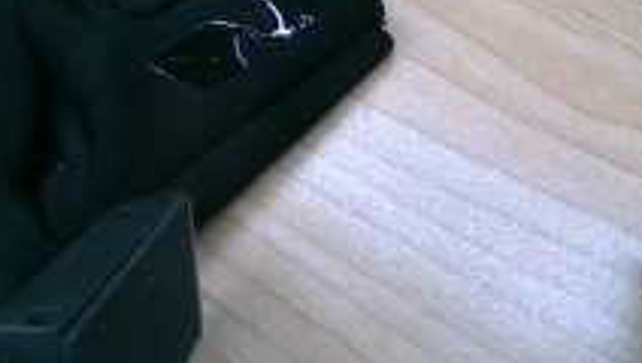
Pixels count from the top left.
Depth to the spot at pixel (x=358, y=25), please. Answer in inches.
5.0 inches
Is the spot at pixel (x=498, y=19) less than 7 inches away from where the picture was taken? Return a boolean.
true
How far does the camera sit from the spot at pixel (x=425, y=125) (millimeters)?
121 millimeters
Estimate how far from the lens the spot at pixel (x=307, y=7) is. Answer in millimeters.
123 millimeters
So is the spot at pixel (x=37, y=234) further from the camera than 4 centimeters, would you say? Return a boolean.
true
